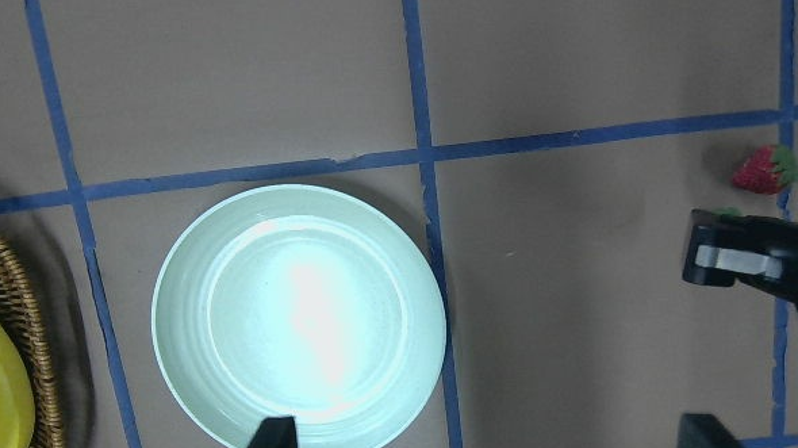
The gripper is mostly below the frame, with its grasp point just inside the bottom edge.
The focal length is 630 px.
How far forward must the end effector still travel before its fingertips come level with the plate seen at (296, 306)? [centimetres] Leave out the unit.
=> 27.6
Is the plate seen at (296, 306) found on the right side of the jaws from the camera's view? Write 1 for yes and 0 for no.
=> 0
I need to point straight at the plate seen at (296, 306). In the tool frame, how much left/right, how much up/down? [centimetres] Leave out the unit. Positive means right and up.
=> [-11.8, -3.9]
